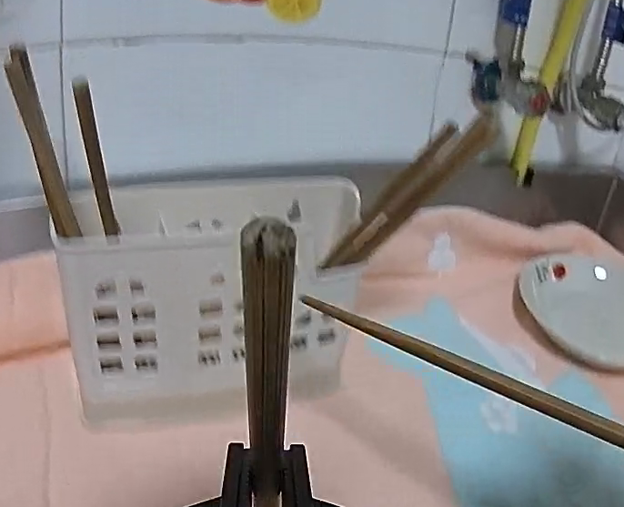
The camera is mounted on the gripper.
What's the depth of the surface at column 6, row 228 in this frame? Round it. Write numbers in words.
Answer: thirty-seven centimetres
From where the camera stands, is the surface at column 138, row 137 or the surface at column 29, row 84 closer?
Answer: the surface at column 29, row 84
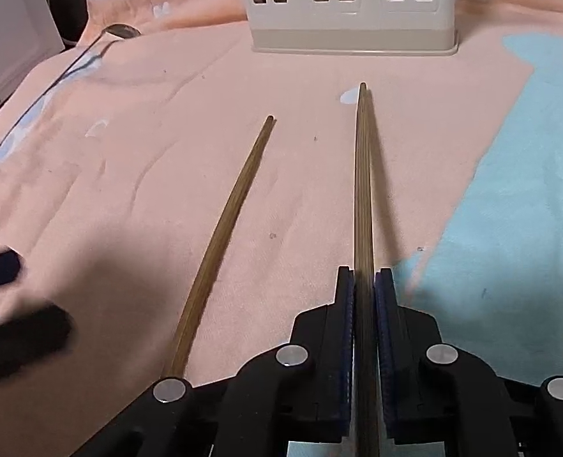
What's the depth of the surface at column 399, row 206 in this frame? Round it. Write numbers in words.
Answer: nineteen centimetres
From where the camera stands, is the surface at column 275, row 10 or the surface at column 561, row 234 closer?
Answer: the surface at column 561, row 234
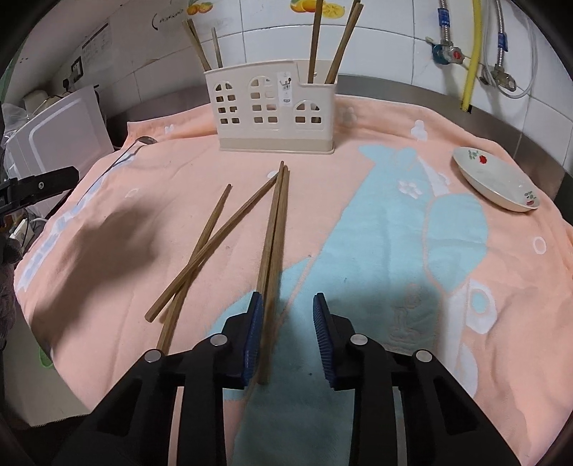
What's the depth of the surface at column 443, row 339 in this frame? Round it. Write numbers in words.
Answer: eleven centimetres
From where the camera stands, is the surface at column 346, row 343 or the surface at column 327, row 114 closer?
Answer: the surface at column 346, row 343
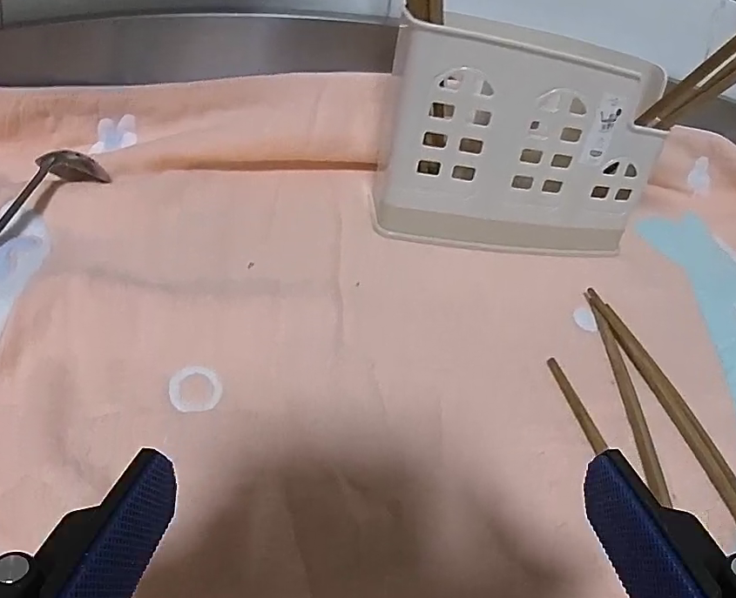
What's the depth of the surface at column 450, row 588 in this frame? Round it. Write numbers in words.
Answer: eighteen centimetres
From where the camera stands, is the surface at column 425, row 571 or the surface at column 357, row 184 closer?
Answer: the surface at column 425, row 571
